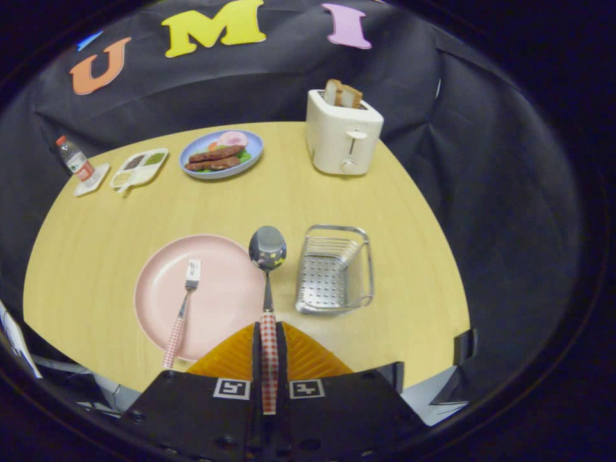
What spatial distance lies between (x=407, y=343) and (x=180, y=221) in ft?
1.444

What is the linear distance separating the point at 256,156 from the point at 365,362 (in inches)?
18.27

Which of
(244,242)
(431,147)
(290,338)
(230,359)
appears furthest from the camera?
(431,147)

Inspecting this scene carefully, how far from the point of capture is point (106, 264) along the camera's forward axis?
0.766 ft

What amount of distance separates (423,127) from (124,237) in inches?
46.10

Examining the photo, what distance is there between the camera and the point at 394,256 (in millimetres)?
329

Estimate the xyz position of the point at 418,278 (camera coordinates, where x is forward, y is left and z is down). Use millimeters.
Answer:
(310, -192, 89)

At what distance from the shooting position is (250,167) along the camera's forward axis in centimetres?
41.6

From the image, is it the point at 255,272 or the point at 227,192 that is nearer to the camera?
the point at 255,272

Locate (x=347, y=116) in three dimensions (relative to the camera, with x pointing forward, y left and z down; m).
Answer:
(0.303, -0.078, -0.227)

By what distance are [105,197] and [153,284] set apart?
344 mm

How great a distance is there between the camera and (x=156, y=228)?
11.72 inches

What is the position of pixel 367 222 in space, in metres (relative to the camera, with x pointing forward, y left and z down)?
(0.364, -0.108, -0.017)

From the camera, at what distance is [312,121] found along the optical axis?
388 mm

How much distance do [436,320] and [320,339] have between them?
20.3 centimetres

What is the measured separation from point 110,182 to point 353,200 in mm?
621

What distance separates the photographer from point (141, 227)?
29.4 cm

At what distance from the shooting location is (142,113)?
0.434 m

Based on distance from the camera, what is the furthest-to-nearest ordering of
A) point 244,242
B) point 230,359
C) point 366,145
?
point 366,145 > point 244,242 > point 230,359

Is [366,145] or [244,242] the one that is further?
[366,145]

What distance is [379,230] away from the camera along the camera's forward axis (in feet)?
1.177

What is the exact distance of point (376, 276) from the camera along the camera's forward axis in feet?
0.994

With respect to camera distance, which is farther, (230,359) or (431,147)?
(431,147)
